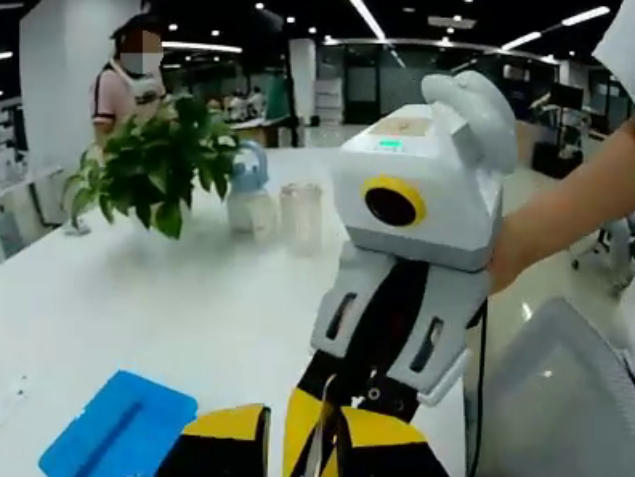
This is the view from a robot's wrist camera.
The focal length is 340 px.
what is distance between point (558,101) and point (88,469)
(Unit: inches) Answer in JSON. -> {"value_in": 206.6}
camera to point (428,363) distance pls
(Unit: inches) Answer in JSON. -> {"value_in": 5.3}
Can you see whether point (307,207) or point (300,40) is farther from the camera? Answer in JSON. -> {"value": "point (300,40)"}
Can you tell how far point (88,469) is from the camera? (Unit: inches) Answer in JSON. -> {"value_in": 9.6}
